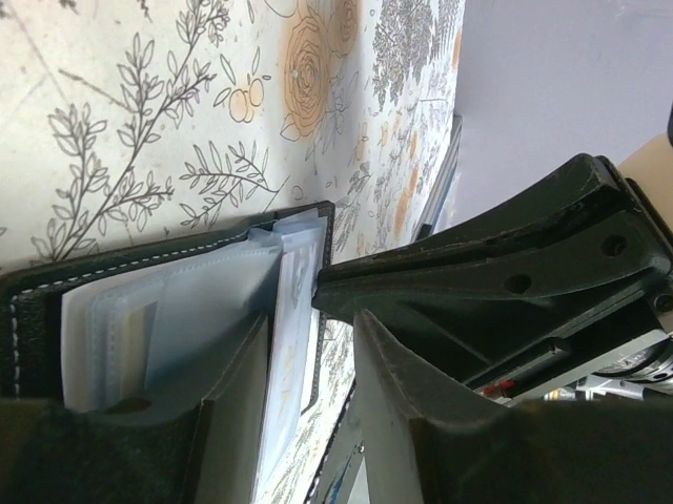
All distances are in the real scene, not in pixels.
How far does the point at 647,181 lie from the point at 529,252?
57mm

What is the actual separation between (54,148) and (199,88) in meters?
0.043

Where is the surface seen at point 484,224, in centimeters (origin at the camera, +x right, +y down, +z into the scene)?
(6.1, -1.2, 19.0)

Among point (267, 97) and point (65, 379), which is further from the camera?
point (267, 97)

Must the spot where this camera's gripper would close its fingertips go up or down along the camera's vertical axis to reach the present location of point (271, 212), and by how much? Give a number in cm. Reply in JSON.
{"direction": "up", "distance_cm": 3.4}

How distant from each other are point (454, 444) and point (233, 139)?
107 millimetres

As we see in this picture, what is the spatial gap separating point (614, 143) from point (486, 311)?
20.17 inches

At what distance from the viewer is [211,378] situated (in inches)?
3.34

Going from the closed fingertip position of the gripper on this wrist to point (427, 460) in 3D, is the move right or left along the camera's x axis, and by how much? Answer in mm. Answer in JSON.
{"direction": "right", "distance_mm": 20}

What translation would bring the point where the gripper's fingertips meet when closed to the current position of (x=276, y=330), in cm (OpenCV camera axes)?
(-1.4, 0.8, 1.6)

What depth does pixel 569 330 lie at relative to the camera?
0.574 ft

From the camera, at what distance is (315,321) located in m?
0.215

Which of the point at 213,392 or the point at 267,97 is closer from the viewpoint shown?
the point at 213,392

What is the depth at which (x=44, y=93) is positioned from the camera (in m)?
0.074

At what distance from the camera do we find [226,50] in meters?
0.118

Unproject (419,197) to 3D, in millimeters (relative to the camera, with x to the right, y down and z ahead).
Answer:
(79, -52, 443)

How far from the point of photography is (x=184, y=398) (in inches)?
2.87

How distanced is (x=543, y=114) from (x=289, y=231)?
1.756 feet

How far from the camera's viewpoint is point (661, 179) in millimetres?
175

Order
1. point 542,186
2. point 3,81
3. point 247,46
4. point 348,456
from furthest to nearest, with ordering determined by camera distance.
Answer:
point 348,456
point 542,186
point 247,46
point 3,81

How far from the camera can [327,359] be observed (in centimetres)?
26.3

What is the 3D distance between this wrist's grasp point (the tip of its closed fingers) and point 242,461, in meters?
0.056

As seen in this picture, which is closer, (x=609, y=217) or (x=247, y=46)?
(x=247, y=46)

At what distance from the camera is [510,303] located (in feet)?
0.595

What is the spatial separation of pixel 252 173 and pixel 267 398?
8.8 cm

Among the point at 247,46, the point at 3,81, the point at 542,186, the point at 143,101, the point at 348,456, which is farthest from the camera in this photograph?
the point at 348,456

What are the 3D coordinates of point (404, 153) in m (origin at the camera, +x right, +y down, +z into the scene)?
(0.051, -0.074, 0.343)
